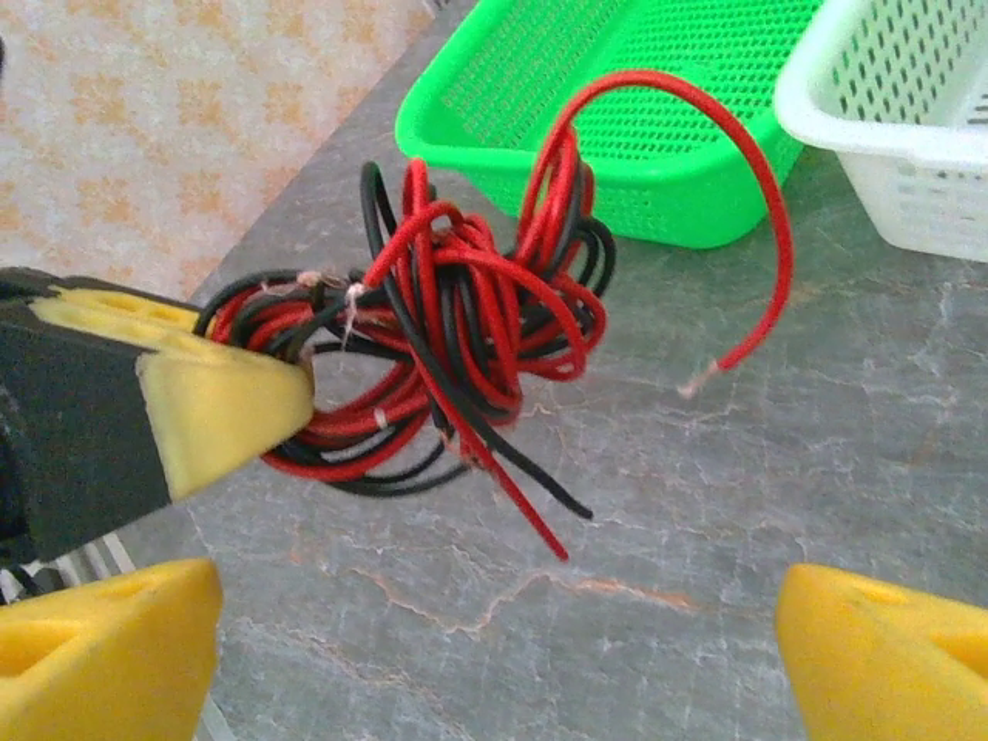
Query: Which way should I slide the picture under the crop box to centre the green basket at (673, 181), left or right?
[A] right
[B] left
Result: B
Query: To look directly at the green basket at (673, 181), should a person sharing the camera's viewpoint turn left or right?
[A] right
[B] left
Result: A
